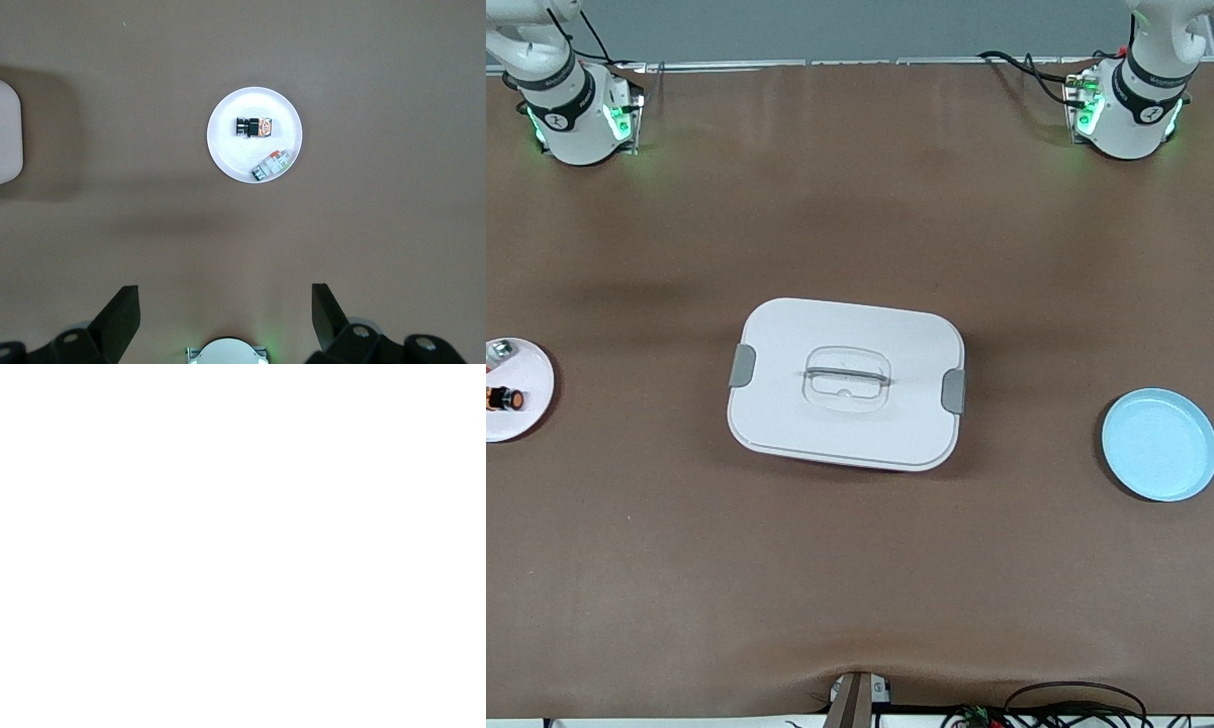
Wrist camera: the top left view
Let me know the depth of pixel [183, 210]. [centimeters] 60.9 cm.
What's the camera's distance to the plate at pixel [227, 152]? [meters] 0.586 m.
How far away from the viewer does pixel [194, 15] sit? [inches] 21.1 in.
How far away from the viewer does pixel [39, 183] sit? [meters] 0.593 m.
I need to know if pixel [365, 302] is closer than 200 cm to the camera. Yes.
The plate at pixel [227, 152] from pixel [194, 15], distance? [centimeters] 25.8 cm.
